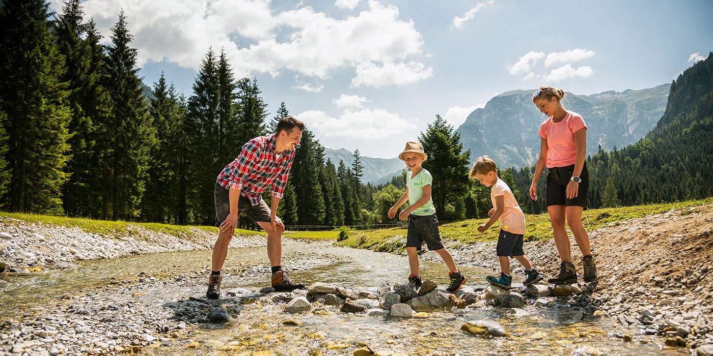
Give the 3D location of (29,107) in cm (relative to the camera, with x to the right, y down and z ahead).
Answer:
(-1900, -412, 1856)

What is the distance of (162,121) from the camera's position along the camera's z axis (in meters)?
40.8

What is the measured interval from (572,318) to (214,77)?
38.5 m

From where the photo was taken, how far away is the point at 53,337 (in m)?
2.97

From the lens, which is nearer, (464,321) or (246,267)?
(464,321)

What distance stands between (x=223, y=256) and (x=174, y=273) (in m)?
4.26

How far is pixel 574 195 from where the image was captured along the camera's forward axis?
4723 mm

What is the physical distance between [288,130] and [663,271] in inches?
216

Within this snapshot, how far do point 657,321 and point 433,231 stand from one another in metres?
2.74

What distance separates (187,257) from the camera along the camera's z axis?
14.2 meters

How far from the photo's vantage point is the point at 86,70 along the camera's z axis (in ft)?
91.4

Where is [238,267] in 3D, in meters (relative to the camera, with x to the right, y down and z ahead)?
(-3.80, 2.87, 10.25)

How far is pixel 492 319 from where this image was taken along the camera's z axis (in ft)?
12.7

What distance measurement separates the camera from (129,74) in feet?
99.7

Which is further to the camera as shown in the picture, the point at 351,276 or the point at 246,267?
the point at 246,267

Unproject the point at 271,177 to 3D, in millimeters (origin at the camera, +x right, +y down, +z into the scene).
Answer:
(-1519, -14, 5727)

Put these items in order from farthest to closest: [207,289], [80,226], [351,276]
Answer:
[80,226] > [351,276] > [207,289]

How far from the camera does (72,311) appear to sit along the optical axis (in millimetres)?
3873

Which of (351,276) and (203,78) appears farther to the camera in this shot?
(203,78)

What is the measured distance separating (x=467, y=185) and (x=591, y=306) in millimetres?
35611

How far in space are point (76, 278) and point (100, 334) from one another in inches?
226

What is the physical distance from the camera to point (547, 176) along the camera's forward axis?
5578mm

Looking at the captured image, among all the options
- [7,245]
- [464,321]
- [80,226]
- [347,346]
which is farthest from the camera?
[80,226]
